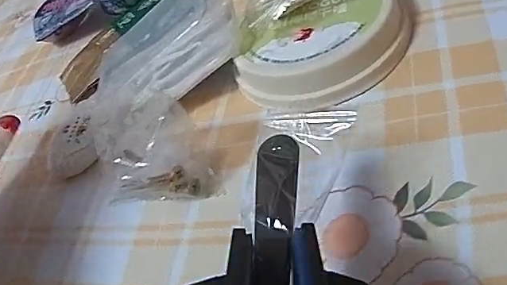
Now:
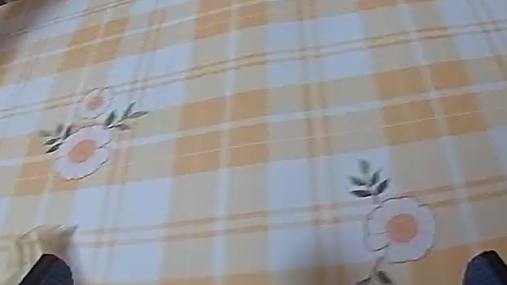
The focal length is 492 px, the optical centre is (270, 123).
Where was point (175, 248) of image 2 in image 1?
out of view
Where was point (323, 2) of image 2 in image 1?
out of view
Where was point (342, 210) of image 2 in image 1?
out of view
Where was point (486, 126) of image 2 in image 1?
out of view
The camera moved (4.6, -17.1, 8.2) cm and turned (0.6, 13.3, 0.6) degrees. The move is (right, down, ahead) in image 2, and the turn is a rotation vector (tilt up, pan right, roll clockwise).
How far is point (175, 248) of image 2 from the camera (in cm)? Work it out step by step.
Same point in image 1: out of view, so can't triangulate
Depth ~ 21.0 cm
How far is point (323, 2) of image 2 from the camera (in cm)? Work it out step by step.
Same point in image 1: out of view, so can't triangulate
Depth ~ 30.1 cm
